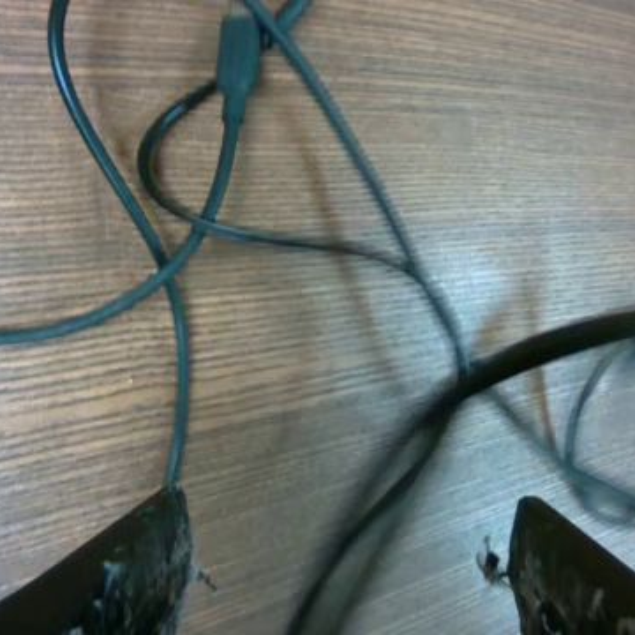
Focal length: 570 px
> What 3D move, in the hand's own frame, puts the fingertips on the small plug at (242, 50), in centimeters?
Left 3.6 centimeters; up 6.9 centimeters; forward 12.5 centimeters.
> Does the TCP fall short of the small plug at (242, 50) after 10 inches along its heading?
No.
